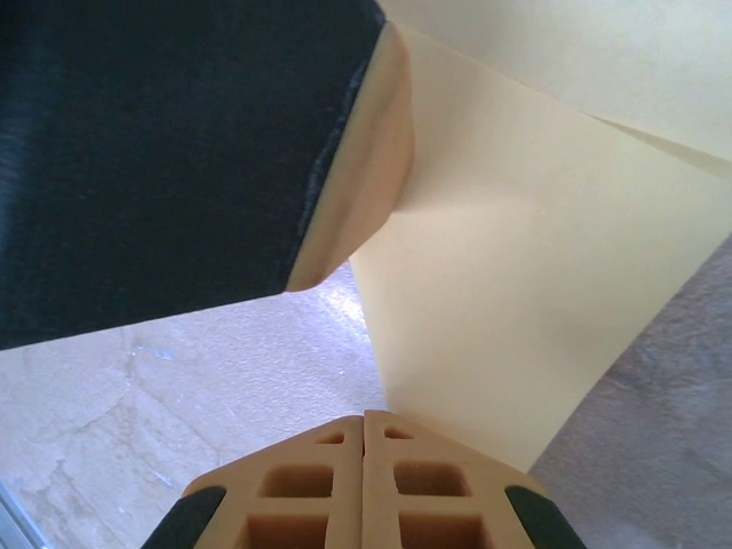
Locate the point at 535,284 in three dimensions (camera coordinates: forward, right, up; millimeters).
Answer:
(82, 31, -2)

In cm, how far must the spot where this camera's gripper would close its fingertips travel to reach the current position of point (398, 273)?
3.4

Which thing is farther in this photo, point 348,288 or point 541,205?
point 348,288

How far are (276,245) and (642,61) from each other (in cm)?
6.3

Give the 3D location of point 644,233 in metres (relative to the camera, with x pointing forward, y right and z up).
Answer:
(0.072, 0.046, 0.006)

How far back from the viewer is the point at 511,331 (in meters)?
0.085

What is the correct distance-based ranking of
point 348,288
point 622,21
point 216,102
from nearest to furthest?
point 216,102, point 622,21, point 348,288

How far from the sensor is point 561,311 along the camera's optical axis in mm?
81

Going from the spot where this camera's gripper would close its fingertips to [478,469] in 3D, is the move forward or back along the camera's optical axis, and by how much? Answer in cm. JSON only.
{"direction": "back", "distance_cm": 2.6}

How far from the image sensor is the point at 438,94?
0.086m

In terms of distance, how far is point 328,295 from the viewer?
10.6 cm

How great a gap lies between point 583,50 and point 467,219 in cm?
3.3

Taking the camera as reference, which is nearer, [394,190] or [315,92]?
[315,92]

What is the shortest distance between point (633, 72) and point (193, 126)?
6.6 cm

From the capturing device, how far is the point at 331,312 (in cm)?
10.7

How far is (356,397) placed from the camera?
10.7 centimetres

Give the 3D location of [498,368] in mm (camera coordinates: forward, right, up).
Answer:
(87, 26, -19)

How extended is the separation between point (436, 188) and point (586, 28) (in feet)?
0.117

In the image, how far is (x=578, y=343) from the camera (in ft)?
0.263

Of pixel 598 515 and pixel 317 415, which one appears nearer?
pixel 598 515

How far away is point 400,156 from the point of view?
0.075m

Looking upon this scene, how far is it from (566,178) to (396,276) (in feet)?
0.124

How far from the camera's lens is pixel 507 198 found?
8.2 centimetres

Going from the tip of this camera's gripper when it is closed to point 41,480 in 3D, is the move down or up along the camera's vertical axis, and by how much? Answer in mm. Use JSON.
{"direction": "down", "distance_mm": 63}

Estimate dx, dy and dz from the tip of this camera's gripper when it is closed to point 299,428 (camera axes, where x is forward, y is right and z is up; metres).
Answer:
(0.024, -0.018, -0.007)

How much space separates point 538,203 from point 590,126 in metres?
0.015

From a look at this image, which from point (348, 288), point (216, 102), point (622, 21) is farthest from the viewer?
point (348, 288)
